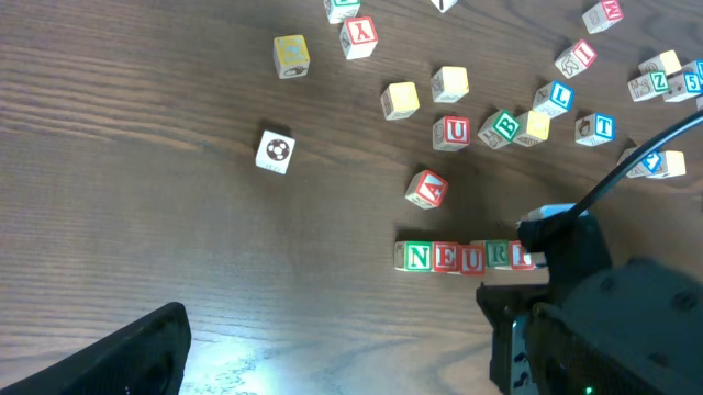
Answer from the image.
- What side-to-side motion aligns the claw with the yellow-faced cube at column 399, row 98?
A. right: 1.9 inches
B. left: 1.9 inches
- A
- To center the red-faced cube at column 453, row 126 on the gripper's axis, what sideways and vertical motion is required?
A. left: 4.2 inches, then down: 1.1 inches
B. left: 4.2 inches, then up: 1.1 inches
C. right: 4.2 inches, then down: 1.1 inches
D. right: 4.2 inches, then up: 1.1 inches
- C
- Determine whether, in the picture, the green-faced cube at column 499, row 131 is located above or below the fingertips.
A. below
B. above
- B
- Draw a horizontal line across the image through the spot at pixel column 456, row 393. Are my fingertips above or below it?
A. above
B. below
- A
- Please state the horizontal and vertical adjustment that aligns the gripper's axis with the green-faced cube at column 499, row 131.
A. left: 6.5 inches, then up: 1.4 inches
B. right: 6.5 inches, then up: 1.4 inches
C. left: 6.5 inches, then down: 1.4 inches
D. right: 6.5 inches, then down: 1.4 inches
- D
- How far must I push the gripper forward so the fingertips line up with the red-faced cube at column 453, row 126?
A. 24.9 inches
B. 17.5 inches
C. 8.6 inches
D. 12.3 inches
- D
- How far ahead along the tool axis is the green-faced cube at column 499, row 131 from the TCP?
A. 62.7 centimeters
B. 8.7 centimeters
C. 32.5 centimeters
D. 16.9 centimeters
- C
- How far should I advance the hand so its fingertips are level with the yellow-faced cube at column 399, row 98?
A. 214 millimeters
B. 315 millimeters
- B
